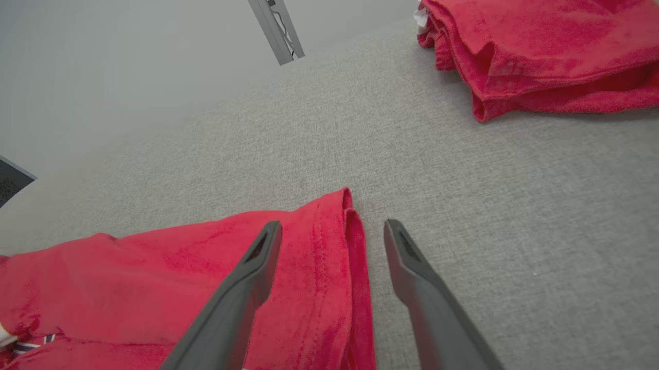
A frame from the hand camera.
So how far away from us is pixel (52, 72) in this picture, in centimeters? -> I'd say 59.6 cm.
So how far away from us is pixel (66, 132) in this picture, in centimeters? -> I'd say 72.3 cm.
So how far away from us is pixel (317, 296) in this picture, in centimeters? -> I'd say 11.5 cm.
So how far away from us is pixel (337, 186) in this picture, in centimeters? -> I'd say 16.7 cm.
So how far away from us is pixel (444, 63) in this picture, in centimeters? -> I'd say 18.2 cm.
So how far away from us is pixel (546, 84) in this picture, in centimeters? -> I'd say 13.3 cm.
